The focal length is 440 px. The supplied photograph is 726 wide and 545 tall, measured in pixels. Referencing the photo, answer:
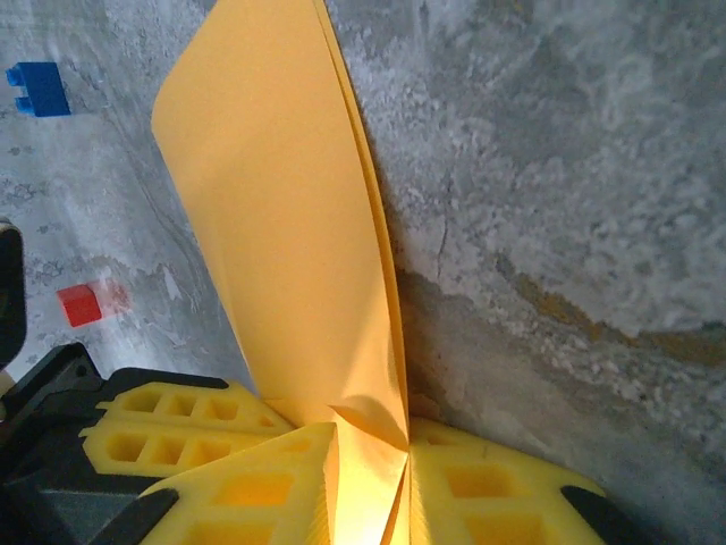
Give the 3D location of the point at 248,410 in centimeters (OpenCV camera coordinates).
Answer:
(-3.8, 4.5, 14.6)

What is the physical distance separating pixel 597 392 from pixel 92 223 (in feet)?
1.247

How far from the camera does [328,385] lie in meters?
0.116

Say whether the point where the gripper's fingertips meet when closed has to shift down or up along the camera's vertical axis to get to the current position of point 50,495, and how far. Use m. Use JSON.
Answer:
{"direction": "down", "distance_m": 0.020}

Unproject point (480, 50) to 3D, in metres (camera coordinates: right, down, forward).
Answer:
(0.015, -0.030, 0.059)

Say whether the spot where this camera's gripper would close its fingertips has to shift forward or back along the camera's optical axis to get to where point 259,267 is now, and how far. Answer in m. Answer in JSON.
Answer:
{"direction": "forward", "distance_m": 0.034}

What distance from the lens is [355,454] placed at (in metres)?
0.113

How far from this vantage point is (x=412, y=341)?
0.087 meters

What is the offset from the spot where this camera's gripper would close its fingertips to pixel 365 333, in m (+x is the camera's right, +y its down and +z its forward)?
(-0.001, -0.022, 0.002)

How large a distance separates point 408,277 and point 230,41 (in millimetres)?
73

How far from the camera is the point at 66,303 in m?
0.458

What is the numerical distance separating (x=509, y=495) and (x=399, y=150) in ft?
0.191

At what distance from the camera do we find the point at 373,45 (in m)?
0.073

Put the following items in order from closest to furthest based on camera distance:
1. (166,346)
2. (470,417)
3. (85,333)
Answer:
(470,417)
(166,346)
(85,333)

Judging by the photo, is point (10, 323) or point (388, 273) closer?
point (388, 273)

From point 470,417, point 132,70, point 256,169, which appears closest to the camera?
point 470,417

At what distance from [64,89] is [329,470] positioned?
31.2 centimetres

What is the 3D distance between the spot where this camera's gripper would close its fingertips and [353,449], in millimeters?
22

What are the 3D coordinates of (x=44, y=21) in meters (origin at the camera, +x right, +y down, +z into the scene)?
(-0.191, -0.151, 0.263)

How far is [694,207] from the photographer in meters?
0.046

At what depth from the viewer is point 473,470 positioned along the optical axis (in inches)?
2.80

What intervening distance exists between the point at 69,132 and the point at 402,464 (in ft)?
1.091

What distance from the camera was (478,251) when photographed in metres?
0.069

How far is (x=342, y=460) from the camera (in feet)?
0.393

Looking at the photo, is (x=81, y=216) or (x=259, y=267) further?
(x=81, y=216)

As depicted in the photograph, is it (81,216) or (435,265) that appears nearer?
(435,265)

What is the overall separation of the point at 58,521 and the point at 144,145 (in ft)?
0.451
